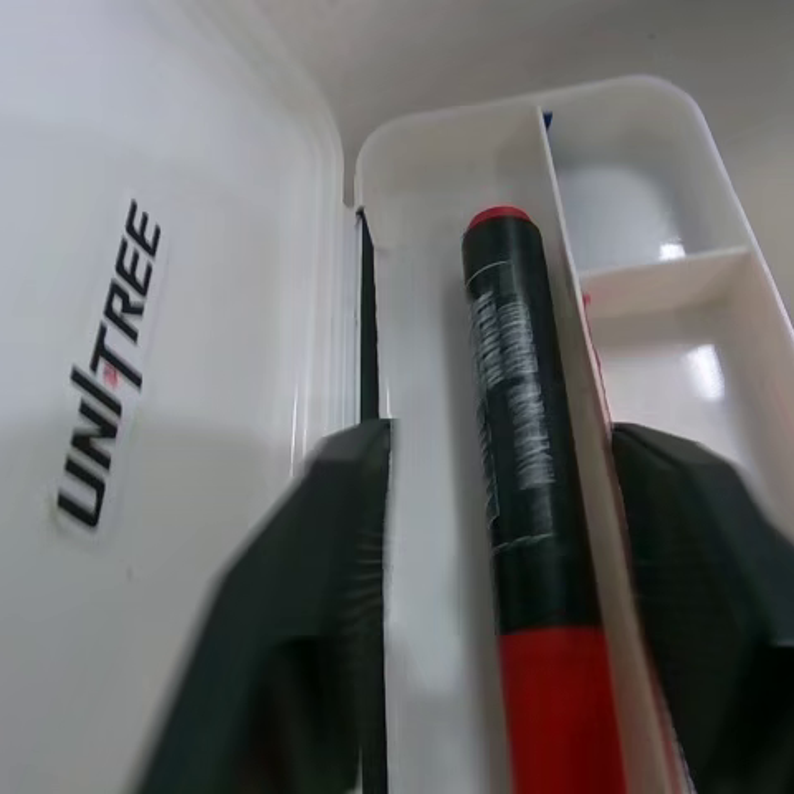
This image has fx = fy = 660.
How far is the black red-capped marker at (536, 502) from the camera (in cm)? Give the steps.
True size ≈ 1.7 cm
Opposite edges: (487, 509), (581, 497)
Size in pixels = √((581 - 487)² + (509 - 497)²) = 95 px
Distance = focal length × true size / size in pixels = 660 × 1.7 / 95 = 11.8 cm
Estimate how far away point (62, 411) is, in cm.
9.0
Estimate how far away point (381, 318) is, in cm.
14.7
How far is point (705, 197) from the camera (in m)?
0.15
